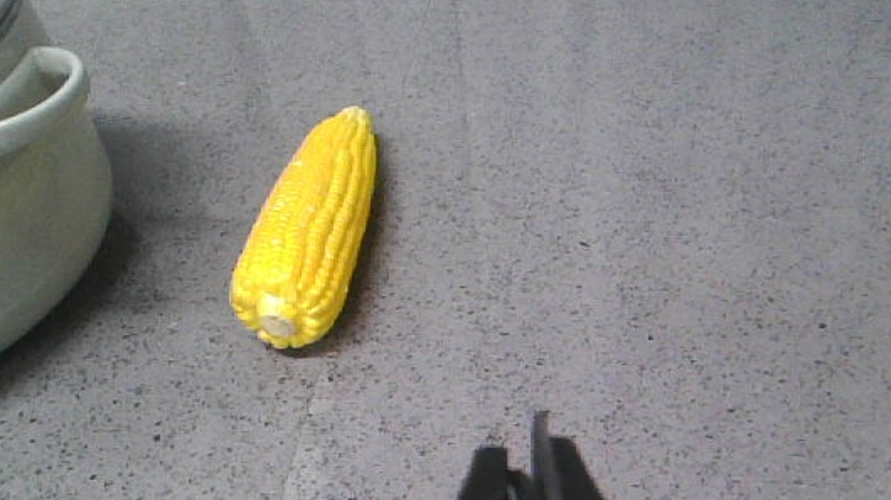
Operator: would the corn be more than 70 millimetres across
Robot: No.
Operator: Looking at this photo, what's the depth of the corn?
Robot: 378 millimetres.
